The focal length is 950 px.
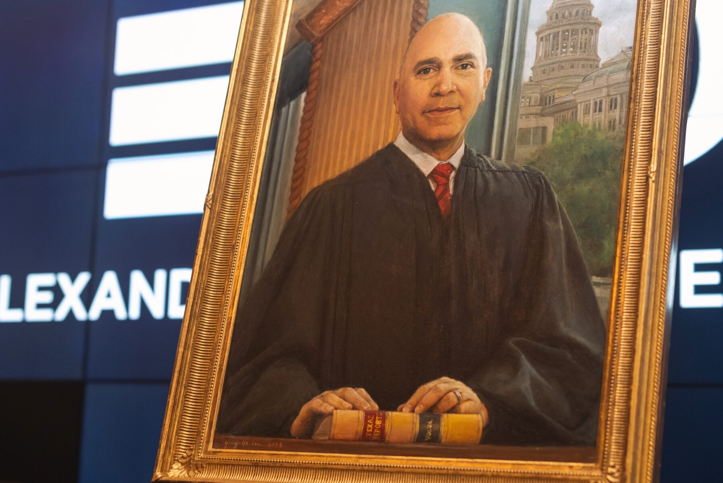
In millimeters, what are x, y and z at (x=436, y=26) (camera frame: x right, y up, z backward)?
(169, 483, -2111)

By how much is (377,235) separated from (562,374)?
0.50 m

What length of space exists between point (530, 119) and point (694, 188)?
31.4 inches

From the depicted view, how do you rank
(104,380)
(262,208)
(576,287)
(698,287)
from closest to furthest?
(576,287), (262,208), (698,287), (104,380)

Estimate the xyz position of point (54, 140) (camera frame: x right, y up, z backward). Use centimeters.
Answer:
(-110, 36, -338)

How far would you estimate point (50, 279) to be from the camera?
10.9ft

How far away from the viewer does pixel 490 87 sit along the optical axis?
201cm

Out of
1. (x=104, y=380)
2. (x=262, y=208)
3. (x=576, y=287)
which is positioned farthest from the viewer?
(x=104, y=380)

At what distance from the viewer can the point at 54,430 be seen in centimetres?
320

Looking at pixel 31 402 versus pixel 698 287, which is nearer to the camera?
pixel 698 287

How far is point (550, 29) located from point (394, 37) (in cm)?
36

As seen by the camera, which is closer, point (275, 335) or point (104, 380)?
point (275, 335)

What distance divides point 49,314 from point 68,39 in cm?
99

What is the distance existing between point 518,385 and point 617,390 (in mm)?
192

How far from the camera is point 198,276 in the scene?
6.81ft

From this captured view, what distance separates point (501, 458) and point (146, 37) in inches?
86.8

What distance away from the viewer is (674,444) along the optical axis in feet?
8.15

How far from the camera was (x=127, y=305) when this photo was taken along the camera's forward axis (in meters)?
3.19

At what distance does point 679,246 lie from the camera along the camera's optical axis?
254 cm

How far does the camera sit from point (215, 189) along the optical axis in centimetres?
213

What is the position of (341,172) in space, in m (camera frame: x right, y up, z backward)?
(-0.04, 0.15, -2.09)

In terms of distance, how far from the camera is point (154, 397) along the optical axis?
3.08 metres

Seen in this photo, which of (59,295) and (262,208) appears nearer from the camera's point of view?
(262,208)
